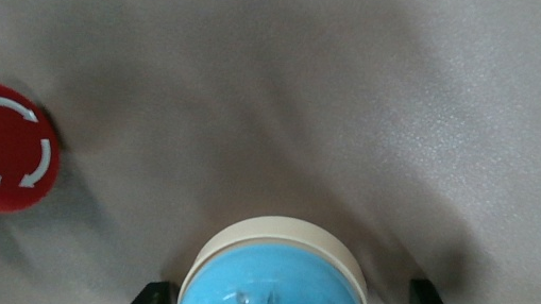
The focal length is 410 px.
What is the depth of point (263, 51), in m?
0.12
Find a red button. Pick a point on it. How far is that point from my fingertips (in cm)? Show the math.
Where the fingertips would meet: at (288, 288), depth ≈ 16.4 cm
Red button: at (11, 149), depth ≈ 11.6 cm
Ahead = object depth − fingertip depth = 11.6 − 16.4 = -4.8 cm
Right of the fingertips ≈ -7.6 cm
Down from the fingertips ≈ -5.7 cm
Total distance = √(ahead² + right² + down²) = √((-4.8)² + (-7.6)² + (-5.7)²) = 10.6 cm
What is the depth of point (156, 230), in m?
0.14
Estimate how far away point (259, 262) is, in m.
0.12
